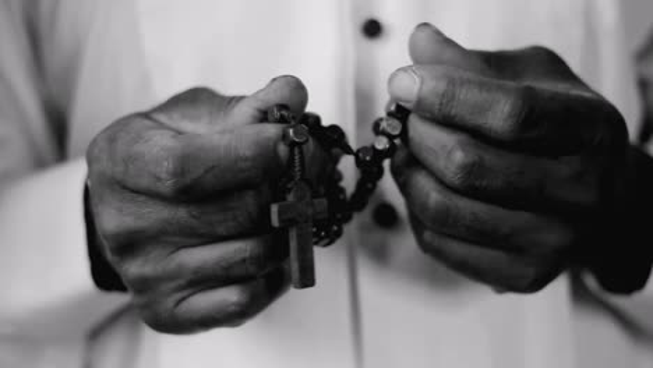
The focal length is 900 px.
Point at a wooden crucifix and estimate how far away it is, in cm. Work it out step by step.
Location: (300, 230)
Edges: (297, 180), (302, 287)
Span in pixels = √((302 − 297)² + (287 − 180)²) = 107 px
Real span ≈ 4.0 cm
Distance = focal length × real span ÷ span in pixels = 900 × 4.0 ÷ 107 = 33.6 cm
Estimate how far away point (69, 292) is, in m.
0.455
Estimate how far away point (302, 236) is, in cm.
33.5
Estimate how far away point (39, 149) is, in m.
0.488
